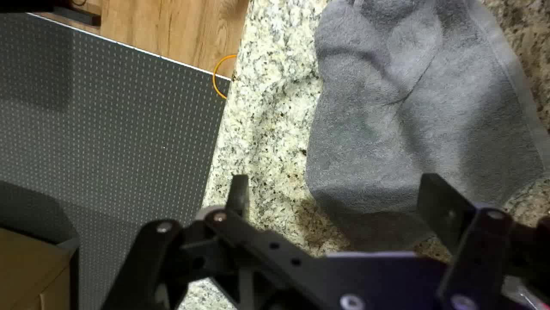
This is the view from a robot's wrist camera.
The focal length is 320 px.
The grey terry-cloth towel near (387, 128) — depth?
~0.42 m.

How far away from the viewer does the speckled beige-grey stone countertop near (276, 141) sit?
~0.48 m.

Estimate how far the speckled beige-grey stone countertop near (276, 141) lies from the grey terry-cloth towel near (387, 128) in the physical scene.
~0.16 m.

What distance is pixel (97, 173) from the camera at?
~1.67 m.

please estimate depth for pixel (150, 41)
~1.38 m.

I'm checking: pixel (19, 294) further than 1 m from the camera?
Yes.

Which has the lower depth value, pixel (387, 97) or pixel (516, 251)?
Pixel (516, 251).

